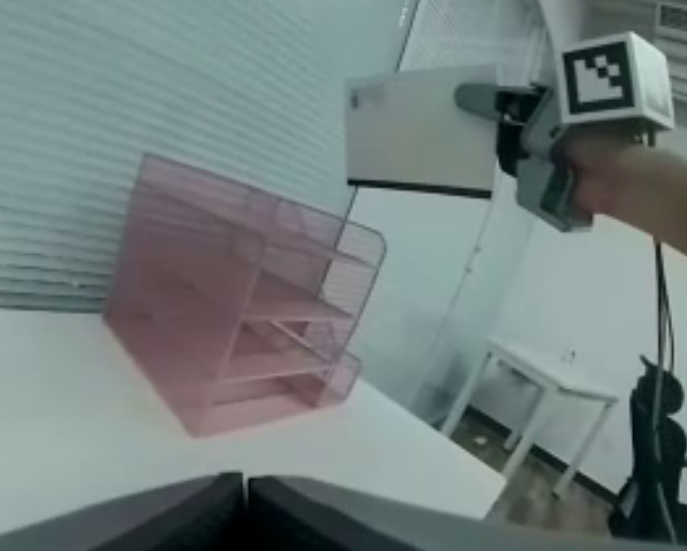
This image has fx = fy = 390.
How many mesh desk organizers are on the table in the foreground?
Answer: There is one mesh desk organizer on the table.
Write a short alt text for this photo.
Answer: A hand-held gripper holds a flat, pale rectangular item near a pink mesh organizer on a white table.
Give me the range from the camera to the organizer near (236, 293). (Unit: millimeters)
Answer: about 388 mm
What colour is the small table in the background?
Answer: The small table in the background is white.
What's the spatial distance between the organizer near (236, 293) and the held notebook near (416, 129) (millimeters)?
Answer: about 276 mm
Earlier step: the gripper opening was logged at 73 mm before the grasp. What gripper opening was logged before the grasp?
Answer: The gripper opening was logged at 73 mm.
Depth reading at the held notebook near (416, 129) (millimeters)?
Answer: about 449 mm
